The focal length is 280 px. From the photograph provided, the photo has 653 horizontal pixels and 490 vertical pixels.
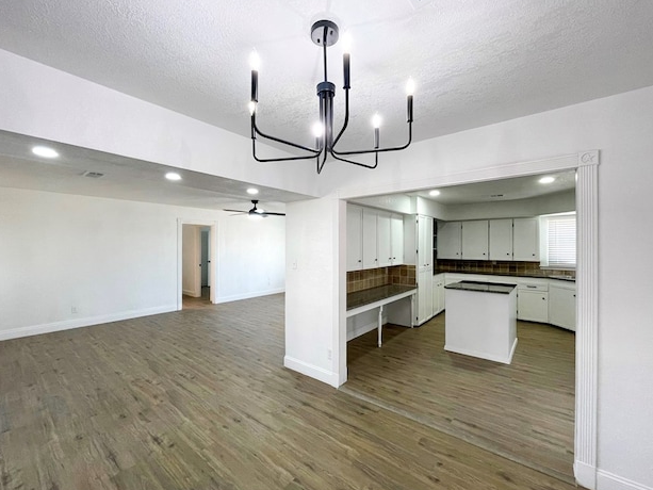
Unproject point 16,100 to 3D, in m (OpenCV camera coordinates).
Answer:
(-1.62, -0.75, 1.47)

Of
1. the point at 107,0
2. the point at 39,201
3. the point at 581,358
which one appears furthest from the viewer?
the point at 39,201

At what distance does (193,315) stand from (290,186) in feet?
15.7

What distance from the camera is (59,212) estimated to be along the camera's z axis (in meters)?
5.23

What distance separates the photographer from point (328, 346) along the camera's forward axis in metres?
3.22

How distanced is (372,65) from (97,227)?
639cm

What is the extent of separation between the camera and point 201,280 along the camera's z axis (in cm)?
985

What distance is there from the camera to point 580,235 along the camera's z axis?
189cm

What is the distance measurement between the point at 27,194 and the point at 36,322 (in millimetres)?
2250

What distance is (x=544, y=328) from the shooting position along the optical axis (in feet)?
17.4

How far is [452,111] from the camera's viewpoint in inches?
79.8

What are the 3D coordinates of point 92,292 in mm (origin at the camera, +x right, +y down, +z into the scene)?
(-4659, 943, 5594)

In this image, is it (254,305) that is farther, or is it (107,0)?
(254,305)

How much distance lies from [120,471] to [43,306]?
15.7ft

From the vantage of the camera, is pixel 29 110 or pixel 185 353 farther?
pixel 185 353

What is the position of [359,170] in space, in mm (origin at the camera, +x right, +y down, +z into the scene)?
(359, -800, 3024)

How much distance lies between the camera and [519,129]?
6.96ft

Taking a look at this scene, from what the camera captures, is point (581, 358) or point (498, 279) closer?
point (581, 358)

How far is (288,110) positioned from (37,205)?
5691mm

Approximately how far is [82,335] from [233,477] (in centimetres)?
473

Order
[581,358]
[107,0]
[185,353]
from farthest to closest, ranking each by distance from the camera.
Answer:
[185,353] → [581,358] → [107,0]

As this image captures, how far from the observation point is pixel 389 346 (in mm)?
4413

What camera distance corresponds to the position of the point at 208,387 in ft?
10.3
